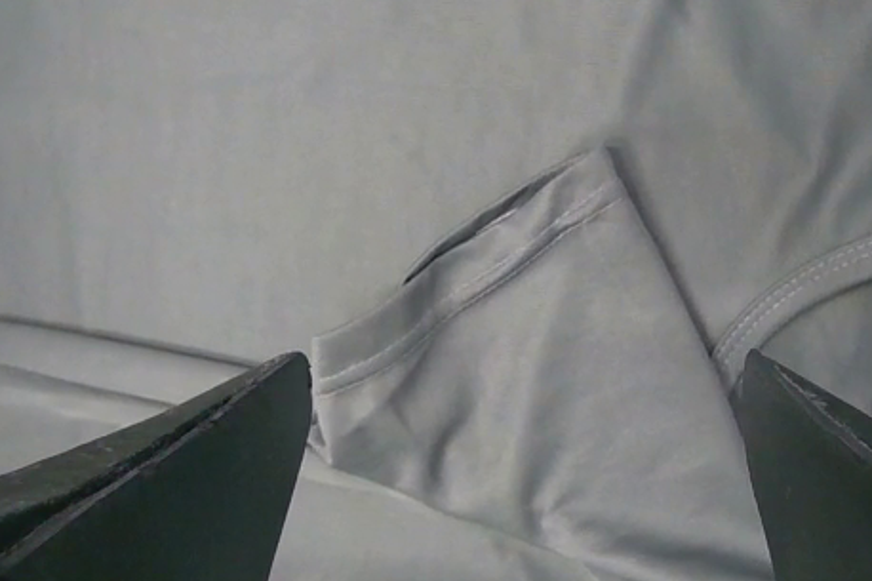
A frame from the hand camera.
Is the gripper going to be short of the grey cloth near column 238, row 63 even after moving 0.35 metres in the direction it points? Answer yes or no.
No.
What left-right shift would put the TCP in line with the grey cloth near column 238, row 63? Round it.
0.11 metres left.
